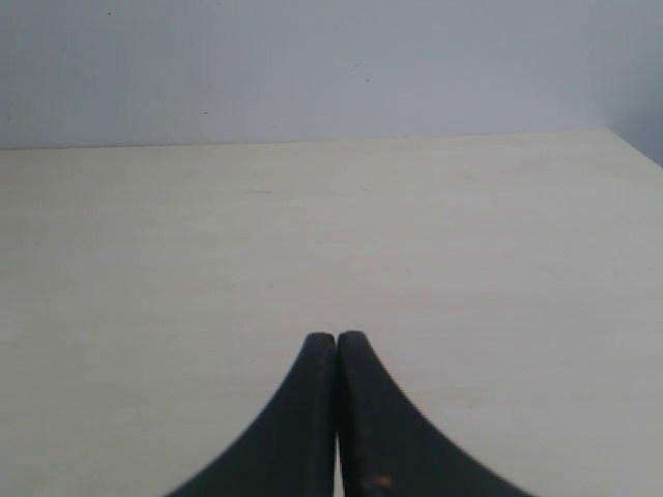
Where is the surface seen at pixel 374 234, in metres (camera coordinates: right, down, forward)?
(0.044, 0.005, 0.496)

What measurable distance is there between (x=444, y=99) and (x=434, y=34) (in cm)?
8.5

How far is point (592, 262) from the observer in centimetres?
45.6

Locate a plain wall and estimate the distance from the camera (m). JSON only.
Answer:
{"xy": [332, 62], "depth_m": 0.632}

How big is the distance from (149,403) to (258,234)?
0.664 ft

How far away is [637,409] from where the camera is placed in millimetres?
325

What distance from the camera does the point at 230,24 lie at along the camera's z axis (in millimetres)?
602

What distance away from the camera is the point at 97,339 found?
381mm

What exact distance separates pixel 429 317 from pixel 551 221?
0.658 ft

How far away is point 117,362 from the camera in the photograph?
36.2cm

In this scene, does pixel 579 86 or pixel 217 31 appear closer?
pixel 217 31

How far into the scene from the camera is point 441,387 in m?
0.34

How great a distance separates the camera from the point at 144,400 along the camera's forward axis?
1.098ft

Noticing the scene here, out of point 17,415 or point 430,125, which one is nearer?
point 17,415

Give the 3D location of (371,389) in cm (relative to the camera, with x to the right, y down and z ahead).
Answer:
(0.7, 2.8, 8.9)

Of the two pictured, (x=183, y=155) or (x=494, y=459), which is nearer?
(x=494, y=459)

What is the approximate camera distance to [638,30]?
0.63 m

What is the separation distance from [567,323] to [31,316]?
41.2 centimetres
